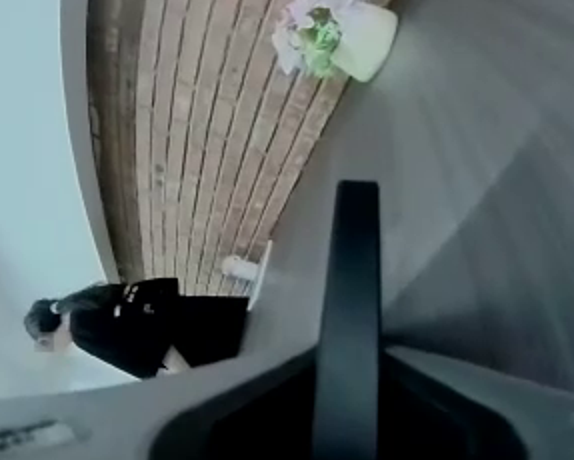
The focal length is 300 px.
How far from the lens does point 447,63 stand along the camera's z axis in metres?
0.21

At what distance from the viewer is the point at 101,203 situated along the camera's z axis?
1.13 metres

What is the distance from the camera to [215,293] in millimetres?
1630

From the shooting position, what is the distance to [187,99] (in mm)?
767

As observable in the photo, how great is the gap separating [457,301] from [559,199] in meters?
0.07

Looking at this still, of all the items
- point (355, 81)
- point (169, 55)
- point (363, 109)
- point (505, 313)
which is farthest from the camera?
point (169, 55)

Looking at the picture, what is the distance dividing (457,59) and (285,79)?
21.60 inches

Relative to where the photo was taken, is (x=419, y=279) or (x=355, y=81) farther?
(x=355, y=81)

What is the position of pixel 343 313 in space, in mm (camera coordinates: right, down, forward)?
(17, 27, 94)

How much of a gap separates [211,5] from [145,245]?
110.8cm

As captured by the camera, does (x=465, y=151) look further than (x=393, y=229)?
No

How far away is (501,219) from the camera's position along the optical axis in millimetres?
118

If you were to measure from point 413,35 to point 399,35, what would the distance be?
0.07 m

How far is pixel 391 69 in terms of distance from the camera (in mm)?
356

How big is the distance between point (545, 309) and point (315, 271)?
0.33 meters

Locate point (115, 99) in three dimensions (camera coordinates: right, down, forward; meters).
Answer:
(-0.524, -0.368, 0.807)

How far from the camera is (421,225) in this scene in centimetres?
18.9

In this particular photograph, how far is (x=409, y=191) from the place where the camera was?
218 millimetres

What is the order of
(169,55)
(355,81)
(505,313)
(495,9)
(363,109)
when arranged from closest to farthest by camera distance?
(505,313) → (495,9) → (363,109) → (355,81) → (169,55)

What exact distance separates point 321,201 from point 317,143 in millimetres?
331

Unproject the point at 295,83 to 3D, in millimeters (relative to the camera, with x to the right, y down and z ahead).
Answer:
(10, -353, 672)

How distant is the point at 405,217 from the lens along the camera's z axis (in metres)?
0.21

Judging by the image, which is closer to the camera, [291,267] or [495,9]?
[495,9]
